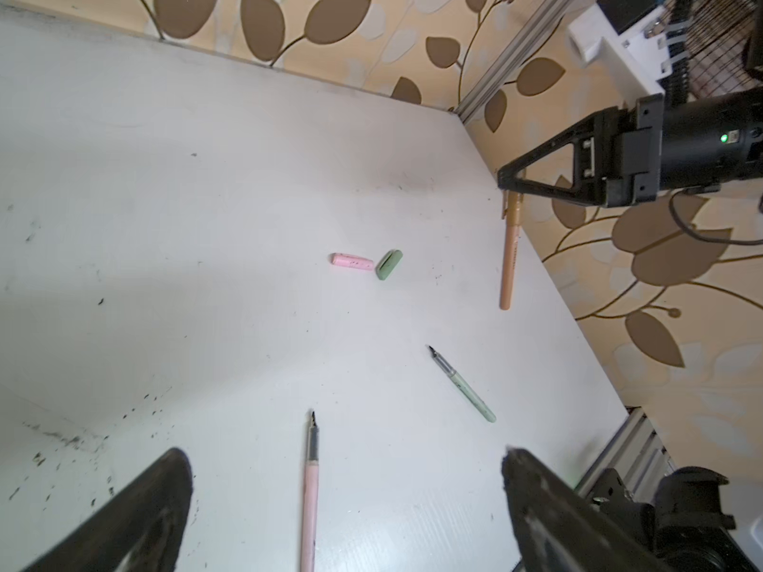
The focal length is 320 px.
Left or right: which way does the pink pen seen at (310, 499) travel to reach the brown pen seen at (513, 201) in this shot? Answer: right
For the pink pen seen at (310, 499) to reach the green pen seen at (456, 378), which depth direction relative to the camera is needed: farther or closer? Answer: farther
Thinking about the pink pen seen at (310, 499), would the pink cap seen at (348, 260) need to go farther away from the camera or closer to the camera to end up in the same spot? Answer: closer
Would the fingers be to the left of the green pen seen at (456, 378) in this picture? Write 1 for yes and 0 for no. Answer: 1
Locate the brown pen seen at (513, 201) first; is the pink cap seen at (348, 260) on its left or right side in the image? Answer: left
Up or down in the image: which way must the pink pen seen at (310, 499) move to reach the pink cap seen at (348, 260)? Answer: up
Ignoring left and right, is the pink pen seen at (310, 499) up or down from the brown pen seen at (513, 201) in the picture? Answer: down
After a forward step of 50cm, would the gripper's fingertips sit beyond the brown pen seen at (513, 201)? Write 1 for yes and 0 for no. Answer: 1
